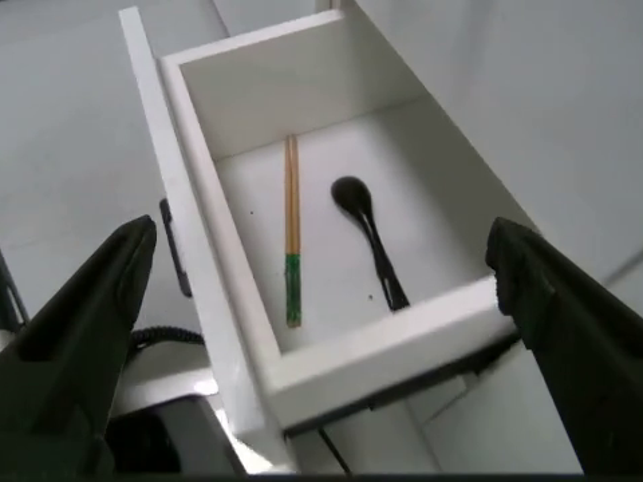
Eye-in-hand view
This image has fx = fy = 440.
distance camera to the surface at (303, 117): 0.50m.
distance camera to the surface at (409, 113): 0.53m.
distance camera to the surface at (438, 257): 0.44m.
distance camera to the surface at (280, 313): 0.41m.
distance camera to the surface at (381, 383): 0.33m.
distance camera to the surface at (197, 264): 0.25m.
